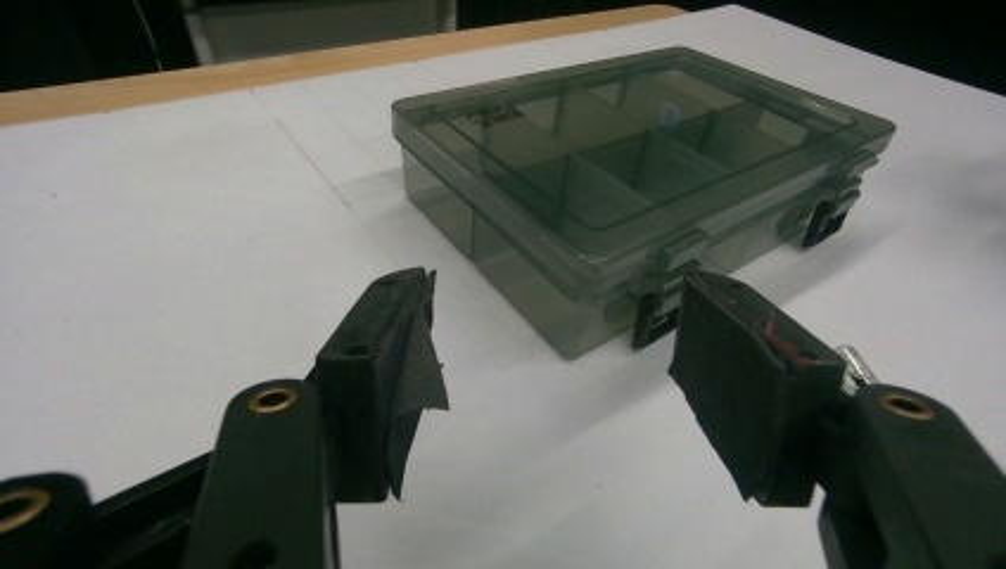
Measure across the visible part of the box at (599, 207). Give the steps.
Real size ≈ 19.6 cm
Opposite edges: (446, 237), (879, 153)
Apparent size = √((879 - 446)² + (237 - 153)²) = 441 px
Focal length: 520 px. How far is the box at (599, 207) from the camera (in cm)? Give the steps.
Distance from the camera = focal length · real size / apparent size = 520 · 19.6 / 441 = 23.1 cm
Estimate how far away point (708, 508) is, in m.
0.15
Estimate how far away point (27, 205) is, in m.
0.23
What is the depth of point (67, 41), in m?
1.23
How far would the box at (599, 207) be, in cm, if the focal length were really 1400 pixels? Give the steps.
Distance from the camera = focal length · real size / apparent size = 1400 · 19.6 / 441 = 62.2 cm
